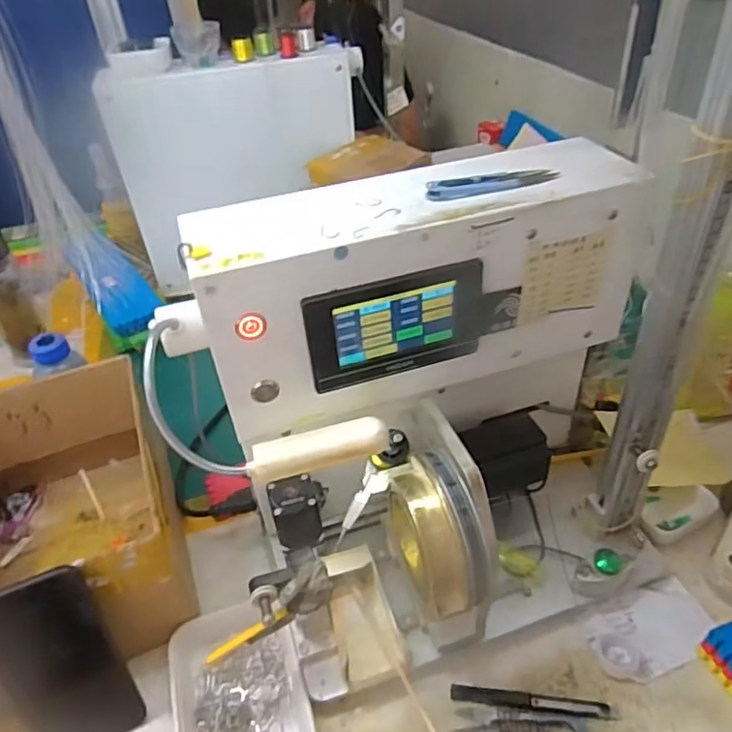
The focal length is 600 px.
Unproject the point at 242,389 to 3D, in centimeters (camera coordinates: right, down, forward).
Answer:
(-9.0, 1.8, 43.5)

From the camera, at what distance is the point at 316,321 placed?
1.371ft

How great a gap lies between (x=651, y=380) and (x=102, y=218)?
0.937 m

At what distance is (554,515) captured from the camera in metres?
0.581

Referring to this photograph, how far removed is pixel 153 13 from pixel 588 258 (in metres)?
1.760

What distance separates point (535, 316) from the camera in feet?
1.555

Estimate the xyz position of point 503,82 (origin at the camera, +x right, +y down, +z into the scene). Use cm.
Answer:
(25.4, -52.4, 111.9)

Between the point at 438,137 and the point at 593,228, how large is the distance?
1098mm

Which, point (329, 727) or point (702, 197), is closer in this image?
point (702, 197)

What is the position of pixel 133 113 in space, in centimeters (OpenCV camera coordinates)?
(-31.3, -33.8, 81.1)

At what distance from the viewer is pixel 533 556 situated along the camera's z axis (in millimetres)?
547

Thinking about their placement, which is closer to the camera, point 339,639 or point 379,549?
point 339,639

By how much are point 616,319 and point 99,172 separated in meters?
0.865

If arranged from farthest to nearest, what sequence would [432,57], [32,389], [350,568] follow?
[432,57] > [32,389] > [350,568]

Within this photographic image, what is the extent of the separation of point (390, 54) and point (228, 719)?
0.820m

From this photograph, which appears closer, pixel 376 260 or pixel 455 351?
pixel 376 260

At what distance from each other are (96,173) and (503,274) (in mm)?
821

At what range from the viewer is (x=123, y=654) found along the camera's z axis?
477 millimetres

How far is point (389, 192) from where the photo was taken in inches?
17.52

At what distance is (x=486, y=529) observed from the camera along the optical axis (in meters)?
0.400

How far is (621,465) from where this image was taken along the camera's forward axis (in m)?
0.494

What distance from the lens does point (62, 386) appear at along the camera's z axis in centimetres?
65.2

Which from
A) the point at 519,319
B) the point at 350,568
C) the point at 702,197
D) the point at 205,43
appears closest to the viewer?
the point at 702,197
